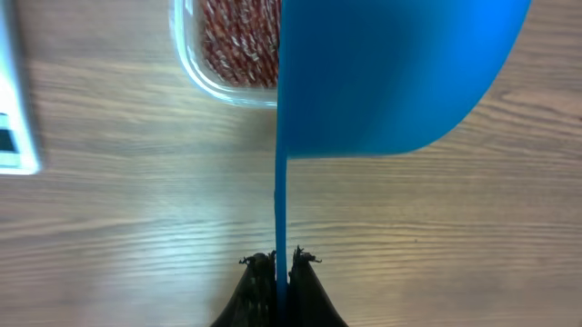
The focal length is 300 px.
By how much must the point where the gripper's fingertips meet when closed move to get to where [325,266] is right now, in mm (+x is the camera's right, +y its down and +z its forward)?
(46, 96, 276)

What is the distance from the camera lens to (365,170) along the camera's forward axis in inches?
13.06

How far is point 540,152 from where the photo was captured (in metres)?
0.35

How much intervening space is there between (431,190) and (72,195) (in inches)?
15.69

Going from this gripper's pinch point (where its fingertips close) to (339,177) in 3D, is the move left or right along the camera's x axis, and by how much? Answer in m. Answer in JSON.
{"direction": "right", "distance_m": 0.057}

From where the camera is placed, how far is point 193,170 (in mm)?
311

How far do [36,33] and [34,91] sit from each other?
0.05 metres

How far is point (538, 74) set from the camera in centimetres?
31.5

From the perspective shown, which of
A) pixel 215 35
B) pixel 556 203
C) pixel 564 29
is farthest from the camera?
pixel 556 203

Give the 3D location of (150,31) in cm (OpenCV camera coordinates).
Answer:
(-12.4, -11.8, 26.4)

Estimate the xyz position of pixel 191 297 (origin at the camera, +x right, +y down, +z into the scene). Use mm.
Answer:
(-121, 168, 365)

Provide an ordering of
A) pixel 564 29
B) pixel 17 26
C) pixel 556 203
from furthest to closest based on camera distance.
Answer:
pixel 556 203 > pixel 564 29 > pixel 17 26

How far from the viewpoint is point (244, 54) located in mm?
232

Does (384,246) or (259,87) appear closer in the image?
(259,87)

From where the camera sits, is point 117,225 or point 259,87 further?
point 117,225

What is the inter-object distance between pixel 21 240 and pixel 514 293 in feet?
2.08

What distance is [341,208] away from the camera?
345mm

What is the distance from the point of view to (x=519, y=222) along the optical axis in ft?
1.25

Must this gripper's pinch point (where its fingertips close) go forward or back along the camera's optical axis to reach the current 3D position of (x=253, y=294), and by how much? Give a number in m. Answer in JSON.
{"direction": "back", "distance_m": 0.029}

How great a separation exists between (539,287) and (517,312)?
5.0 centimetres

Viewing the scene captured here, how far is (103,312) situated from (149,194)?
0.17 meters

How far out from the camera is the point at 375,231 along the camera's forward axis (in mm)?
361

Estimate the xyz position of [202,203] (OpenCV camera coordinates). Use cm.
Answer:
(-9.5, 4.6, 32.5)

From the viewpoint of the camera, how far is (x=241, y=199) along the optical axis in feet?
1.08

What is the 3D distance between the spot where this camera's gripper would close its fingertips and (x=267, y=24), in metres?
0.19

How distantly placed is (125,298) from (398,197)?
0.35 meters
